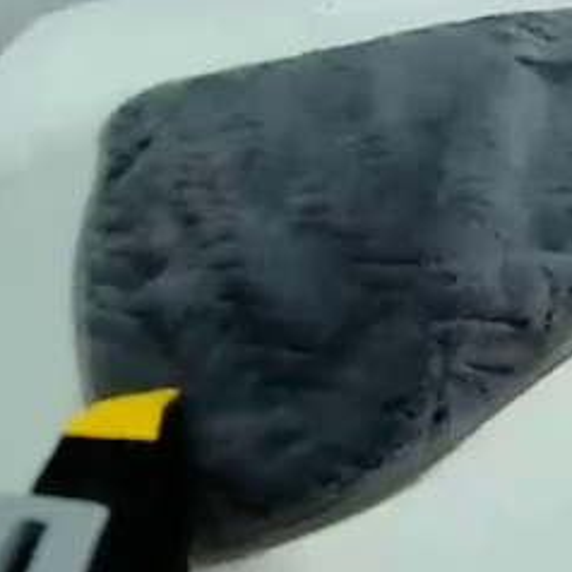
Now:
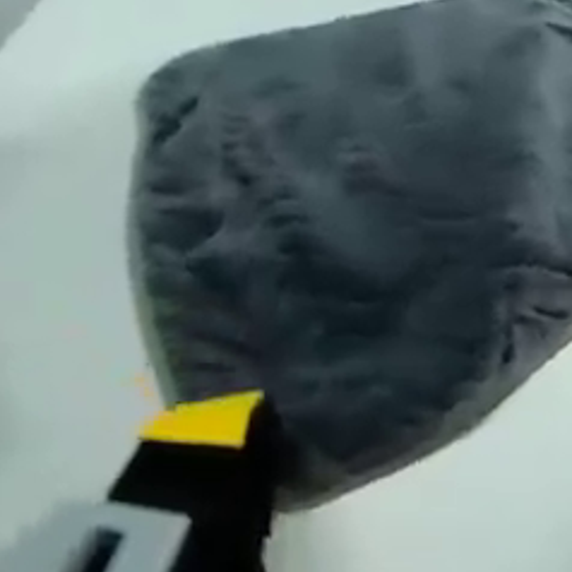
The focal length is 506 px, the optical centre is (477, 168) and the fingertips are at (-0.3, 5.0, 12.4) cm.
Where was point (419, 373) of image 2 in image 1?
[345, 430]
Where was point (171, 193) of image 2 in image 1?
[118, 234]
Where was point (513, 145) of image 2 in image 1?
[464, 186]
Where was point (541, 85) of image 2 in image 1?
[501, 121]
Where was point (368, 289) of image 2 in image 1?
[304, 339]
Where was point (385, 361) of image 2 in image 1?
[312, 414]
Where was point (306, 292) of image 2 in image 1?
[242, 339]
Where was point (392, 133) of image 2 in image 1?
[349, 173]
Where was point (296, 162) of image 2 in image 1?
[246, 202]
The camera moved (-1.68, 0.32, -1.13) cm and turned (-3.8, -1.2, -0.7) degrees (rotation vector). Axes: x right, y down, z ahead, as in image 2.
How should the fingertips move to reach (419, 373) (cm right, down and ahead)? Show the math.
Same point in image 1: (345, 430)
Lens distortion: too large to triangulate
Depth: about 13.4 cm
Right of the camera: about -1.6 cm
Down from the camera: about 5.8 cm
Offset = (right, down, depth) - fingertips = (-1.6, 5.8, 13.4) - (-0.3, 5.0, 12.4) = (-1.3, 0.8, 1.0) cm
Between the fingers? maybe
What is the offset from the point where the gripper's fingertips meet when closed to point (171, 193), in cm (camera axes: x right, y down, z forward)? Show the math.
Same point in image 1: (118, 234)
Lens distortion: too large to triangulate
Depth: about 19.3 cm
Right of the camera: about -13.4 cm
Down from the camera: about 1.1 cm
Offset = (right, down, depth) - fingertips = (-13.4, 1.1, 19.3) - (-0.3, 5.0, 12.4) = (-13.1, -3.9, 6.9) cm
Between the fingers? no
